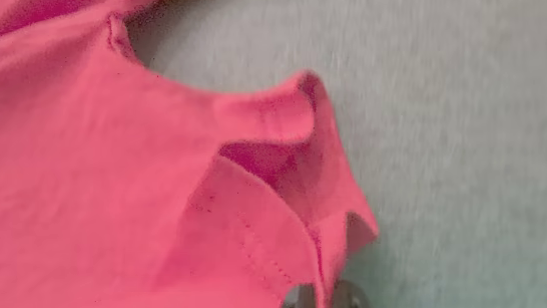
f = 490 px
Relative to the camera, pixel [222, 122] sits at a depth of 7 inches.
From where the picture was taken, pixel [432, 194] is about 6 inches away.
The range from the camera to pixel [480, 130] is 6 inches.
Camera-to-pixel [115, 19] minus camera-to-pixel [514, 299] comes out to 4 inches.
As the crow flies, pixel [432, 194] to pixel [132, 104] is 4 inches.
